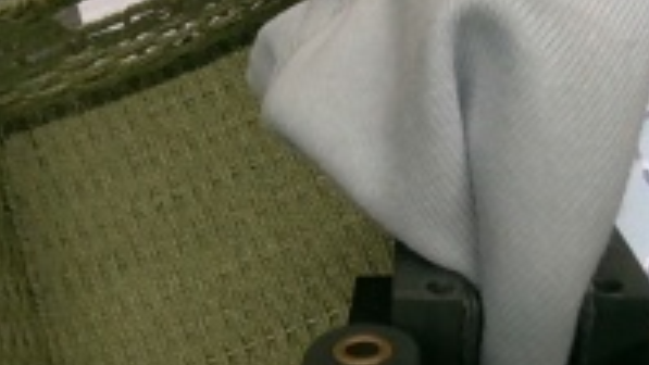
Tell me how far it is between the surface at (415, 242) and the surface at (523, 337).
I'd say 1.8 centimetres.
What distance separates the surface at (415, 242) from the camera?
Roughly 9.0 centimetres.
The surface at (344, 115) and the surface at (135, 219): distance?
Just about 35.9 centimetres.
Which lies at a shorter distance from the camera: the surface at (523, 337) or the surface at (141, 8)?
The closer one is the surface at (523, 337).
